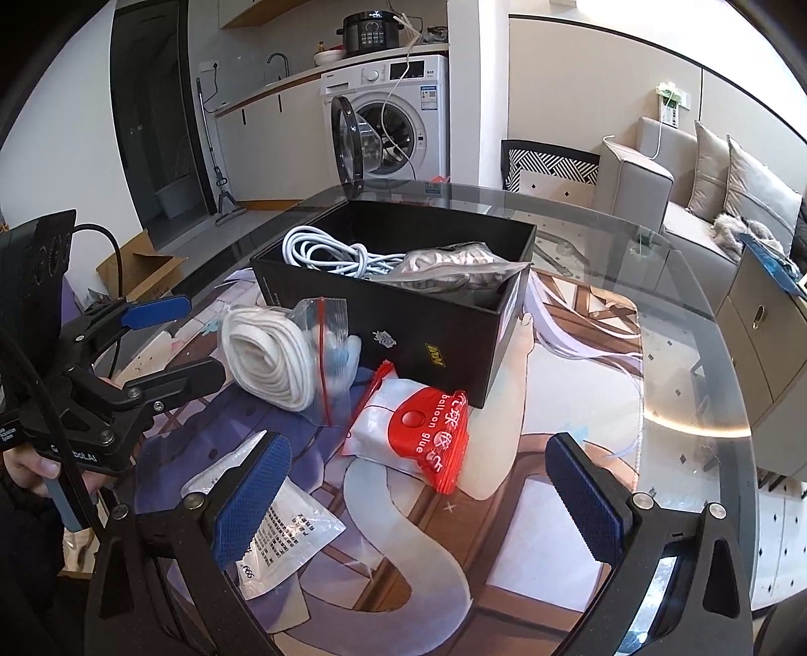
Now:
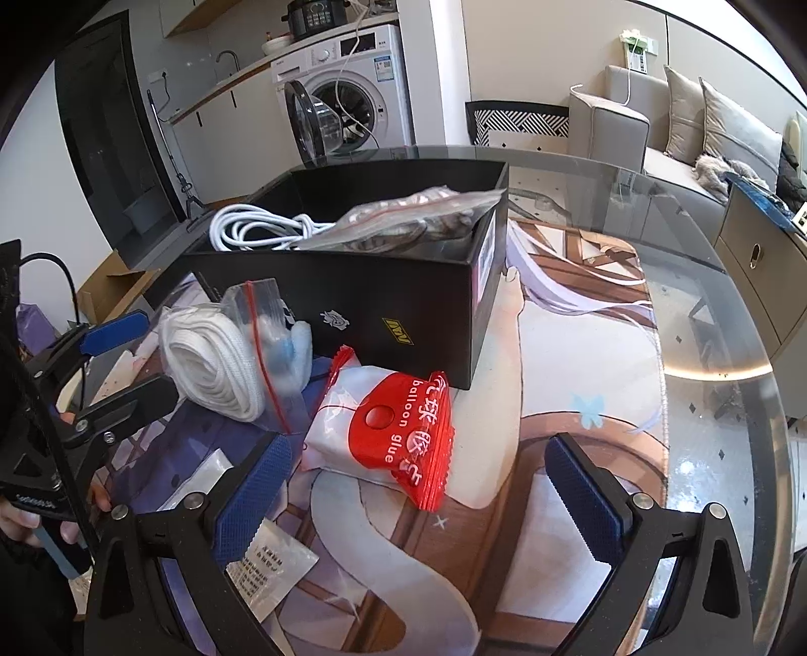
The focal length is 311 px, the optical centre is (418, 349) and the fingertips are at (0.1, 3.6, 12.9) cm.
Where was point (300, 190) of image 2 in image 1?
[352, 217]
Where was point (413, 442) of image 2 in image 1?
[439, 440]
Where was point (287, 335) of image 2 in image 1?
[343, 345]
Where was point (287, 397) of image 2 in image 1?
[335, 395]
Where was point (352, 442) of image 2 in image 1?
[390, 435]
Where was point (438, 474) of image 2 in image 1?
[453, 468]
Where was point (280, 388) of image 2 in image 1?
[330, 387]
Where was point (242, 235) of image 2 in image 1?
[309, 254]
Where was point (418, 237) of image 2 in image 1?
[462, 285]
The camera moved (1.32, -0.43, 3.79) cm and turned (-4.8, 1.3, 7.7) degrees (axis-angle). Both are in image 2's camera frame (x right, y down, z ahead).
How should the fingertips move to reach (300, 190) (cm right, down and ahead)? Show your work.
In image 1: (352, 217)
Lens distortion: too large to triangulate
Depth ≈ 21.9 cm
Right of the camera ≈ -9.7 cm
Down from the camera ≈ -13.1 cm
Offset = (right, down, depth) - fingertips = (-9.7, -13.1, 21.9) - (0.1, 3.6, 12.9) = (-9.8, -16.7, 9.0) cm
Between the fingers? no
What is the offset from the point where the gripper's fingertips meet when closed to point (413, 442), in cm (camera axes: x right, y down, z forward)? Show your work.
In image 1: (439, 440)
Lens distortion: small
Corrected for the turn = (439, 440) rotated by (4.8, -1.3, -7.7) degrees = (442, 409)
Shift in y = 409 - 442 = -33 px
Pixels from centre = 409 - 349 = 60 px
Depth = (focal length × move down - pixels from centre × move ahead) / shift = (311 × (-0.43) - 60 × 3.79) / (-33) = (-133.73 - 227.4) / (-33) = -361.13 / (-33) = 10.9 cm
Right of the camera = (x - centre x) × depth / focal length = (413 - 418) × 10.9 / 311 = -0.2 cm
Down from the camera = (y - centre y) × depth / focal length = (442 - 349) × 10.9 / 311 = 3.3 cm
Offset = (right, down, depth) - fingertips = (-0.2, 3.3, 10.9) - (0.1, 3.6, 12.9) = (-0.3, -0.3, -2.0) cm
Between the fingers? yes
